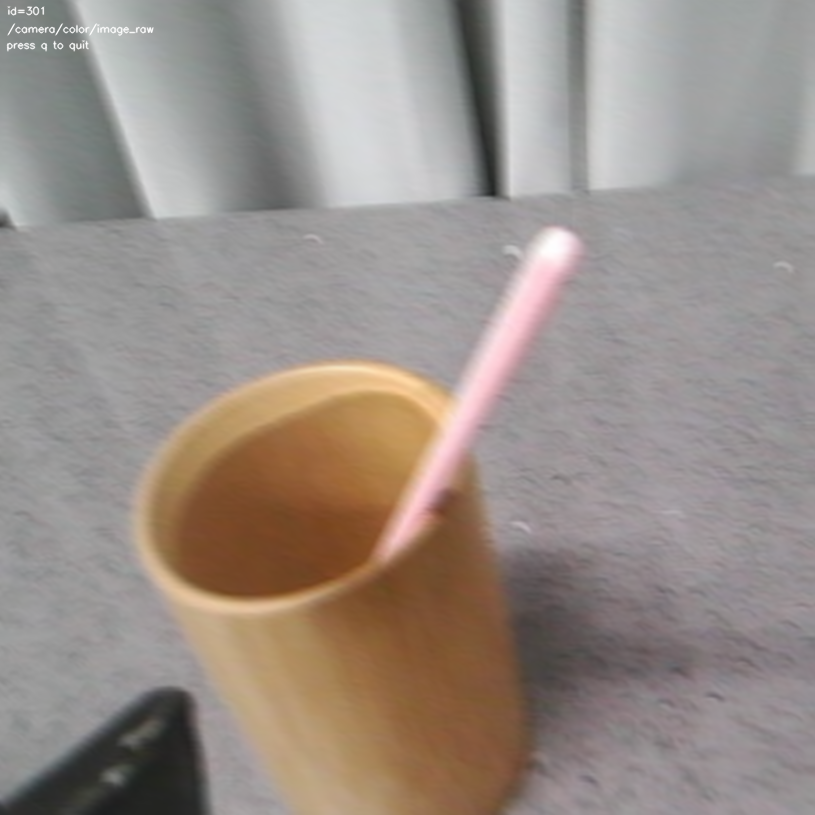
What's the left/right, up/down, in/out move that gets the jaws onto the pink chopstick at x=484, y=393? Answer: 1.4cm to the left; 1.0cm up; 10.1cm forward
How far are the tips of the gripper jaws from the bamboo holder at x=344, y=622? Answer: 13.2cm
